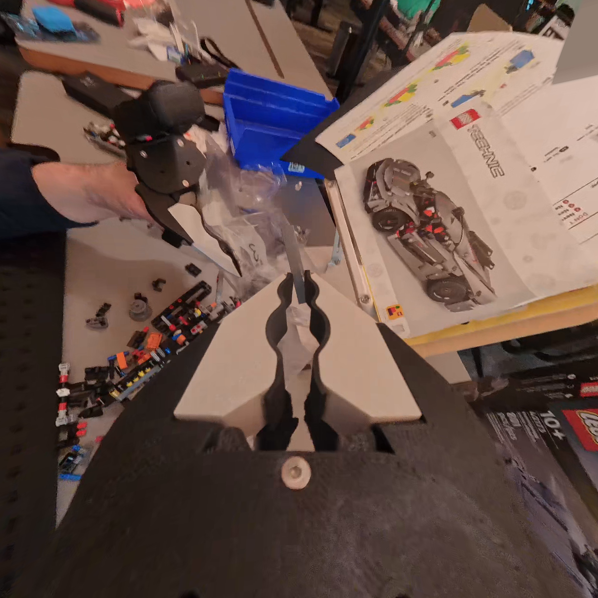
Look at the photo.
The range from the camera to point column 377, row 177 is 0.34 m.
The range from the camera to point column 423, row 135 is 0.32 m.
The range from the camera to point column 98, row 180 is 0.28 m.
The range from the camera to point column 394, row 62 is 1.88 m.
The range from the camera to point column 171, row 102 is 0.19 m.
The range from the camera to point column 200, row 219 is 0.27 m.
